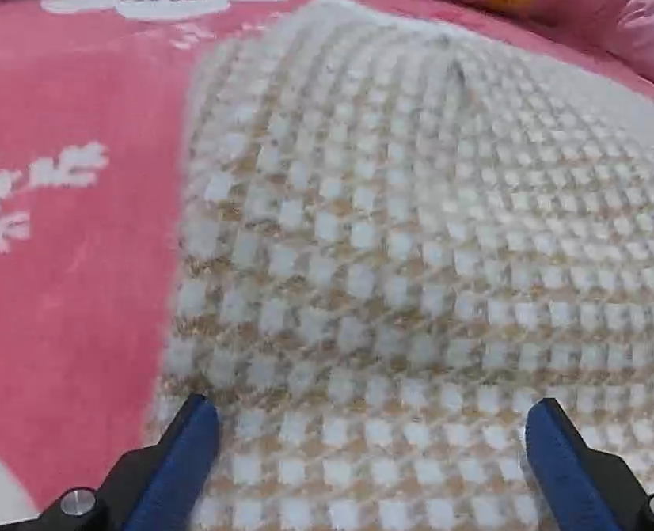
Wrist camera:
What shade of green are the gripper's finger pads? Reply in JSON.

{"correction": "The finger pads are not green", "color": "blue"}

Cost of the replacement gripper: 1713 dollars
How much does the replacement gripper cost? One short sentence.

The replacement gripper costs 1713 dollars.

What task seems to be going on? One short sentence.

A gripper seems to be about to handle a piece of fabric on a bed.

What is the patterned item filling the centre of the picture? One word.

Fabric

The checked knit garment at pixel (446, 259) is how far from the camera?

13.4 centimeters.

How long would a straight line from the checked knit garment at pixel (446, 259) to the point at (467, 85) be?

11.3 centimeters.

